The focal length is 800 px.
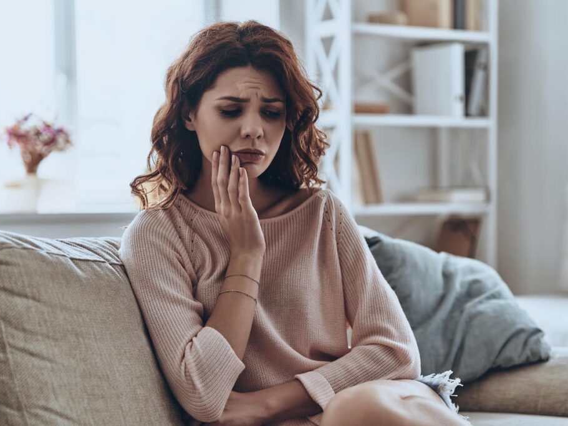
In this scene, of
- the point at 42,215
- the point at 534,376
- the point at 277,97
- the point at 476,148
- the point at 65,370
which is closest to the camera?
the point at 65,370

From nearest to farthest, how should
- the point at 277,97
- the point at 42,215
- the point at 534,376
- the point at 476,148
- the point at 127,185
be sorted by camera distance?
the point at 277,97, the point at 534,376, the point at 42,215, the point at 127,185, the point at 476,148

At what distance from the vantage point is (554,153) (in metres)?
3.65

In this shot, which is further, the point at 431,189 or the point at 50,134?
the point at 431,189

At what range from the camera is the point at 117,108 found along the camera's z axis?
331cm

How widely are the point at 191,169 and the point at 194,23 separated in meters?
2.14

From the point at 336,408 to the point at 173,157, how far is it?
57 cm

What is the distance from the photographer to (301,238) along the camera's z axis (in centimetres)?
149

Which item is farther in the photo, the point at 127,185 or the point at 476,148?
the point at 476,148

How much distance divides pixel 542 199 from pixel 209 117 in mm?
2680

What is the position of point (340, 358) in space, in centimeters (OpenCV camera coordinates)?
(10, 25, 139)

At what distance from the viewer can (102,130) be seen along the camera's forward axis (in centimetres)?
328

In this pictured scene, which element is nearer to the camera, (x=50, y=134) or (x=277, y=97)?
(x=277, y=97)

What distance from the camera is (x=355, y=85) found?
373 centimetres

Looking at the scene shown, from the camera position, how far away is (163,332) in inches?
50.0

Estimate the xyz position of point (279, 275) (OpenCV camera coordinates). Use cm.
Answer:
(-1, 11, 144)

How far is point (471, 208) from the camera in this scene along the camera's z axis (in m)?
3.62

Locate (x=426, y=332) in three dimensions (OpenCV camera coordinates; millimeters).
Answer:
(324, 272, 1806)

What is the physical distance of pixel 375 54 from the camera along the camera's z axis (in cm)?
376

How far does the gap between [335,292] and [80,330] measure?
49 cm

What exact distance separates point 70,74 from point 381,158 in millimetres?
1491

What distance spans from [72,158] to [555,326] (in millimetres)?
1894

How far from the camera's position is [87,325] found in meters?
1.19
